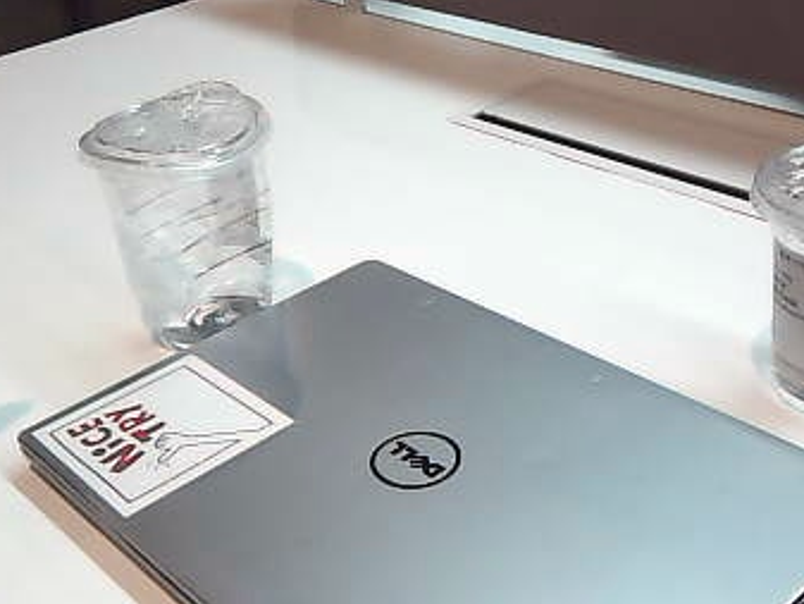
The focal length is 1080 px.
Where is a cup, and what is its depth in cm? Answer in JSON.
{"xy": [182, 206], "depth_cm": 54.8}
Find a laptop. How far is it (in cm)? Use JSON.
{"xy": [464, 538], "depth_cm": 43.2}
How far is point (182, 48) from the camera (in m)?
1.076
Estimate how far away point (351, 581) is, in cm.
41.8
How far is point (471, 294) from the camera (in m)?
0.630
